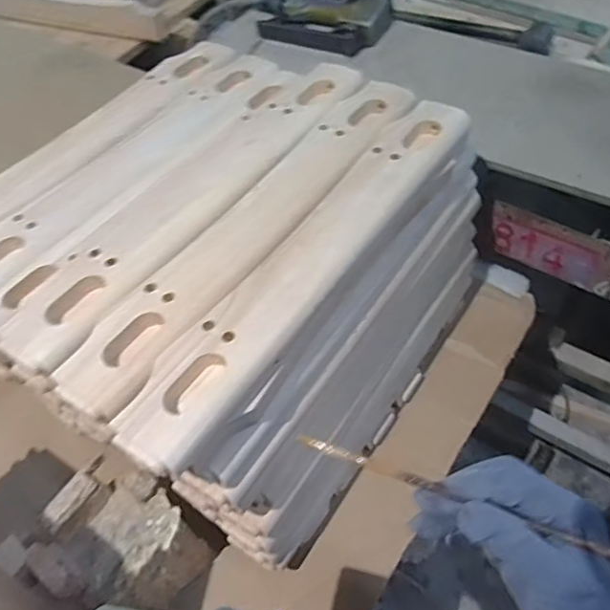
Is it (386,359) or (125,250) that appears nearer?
(125,250)

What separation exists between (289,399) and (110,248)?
22.6 centimetres

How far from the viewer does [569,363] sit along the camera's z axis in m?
1.317

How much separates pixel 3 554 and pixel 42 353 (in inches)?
14.64

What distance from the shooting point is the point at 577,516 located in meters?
0.282

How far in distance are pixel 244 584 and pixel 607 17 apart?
4.306ft

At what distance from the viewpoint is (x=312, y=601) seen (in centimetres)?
69.7

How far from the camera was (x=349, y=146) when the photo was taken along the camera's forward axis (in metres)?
0.610

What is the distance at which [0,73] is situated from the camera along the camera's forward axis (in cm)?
129.1

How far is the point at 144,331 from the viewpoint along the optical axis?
1.640ft

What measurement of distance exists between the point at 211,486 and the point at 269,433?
2.54 inches

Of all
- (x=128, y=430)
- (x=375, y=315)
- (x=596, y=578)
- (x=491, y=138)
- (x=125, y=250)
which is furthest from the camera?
(x=491, y=138)

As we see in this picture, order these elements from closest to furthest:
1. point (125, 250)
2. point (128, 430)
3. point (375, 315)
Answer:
1. point (128, 430)
2. point (125, 250)
3. point (375, 315)

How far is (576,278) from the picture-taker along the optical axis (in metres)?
0.825

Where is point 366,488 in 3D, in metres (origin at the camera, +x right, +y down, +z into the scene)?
(0.084, 0.244, 0.738)

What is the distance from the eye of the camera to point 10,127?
115.0 centimetres

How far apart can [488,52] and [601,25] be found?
516 mm

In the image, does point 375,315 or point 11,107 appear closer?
point 375,315

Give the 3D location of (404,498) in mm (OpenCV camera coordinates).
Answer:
(133, 255, 723)

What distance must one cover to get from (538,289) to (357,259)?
42.15 inches

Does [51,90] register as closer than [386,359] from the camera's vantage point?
No

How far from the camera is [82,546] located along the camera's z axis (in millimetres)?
616

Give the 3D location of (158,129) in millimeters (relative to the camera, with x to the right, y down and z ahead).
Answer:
(-179, -219, 742)
